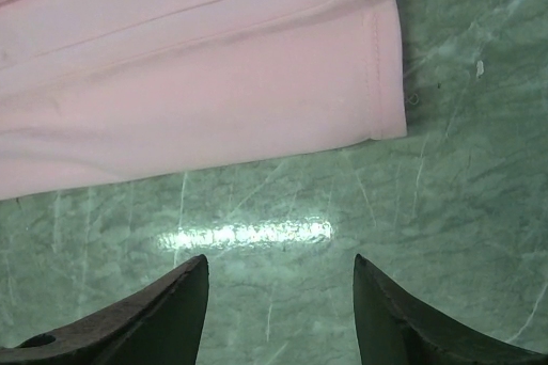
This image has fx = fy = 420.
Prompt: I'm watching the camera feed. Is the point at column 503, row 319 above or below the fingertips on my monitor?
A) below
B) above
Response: A) below

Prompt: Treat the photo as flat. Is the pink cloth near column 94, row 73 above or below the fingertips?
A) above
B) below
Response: A) above

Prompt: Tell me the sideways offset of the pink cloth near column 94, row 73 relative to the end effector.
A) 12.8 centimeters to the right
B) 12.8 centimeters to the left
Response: B) 12.8 centimeters to the left

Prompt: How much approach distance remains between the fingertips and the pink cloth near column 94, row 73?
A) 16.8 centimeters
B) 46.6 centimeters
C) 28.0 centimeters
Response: A) 16.8 centimeters

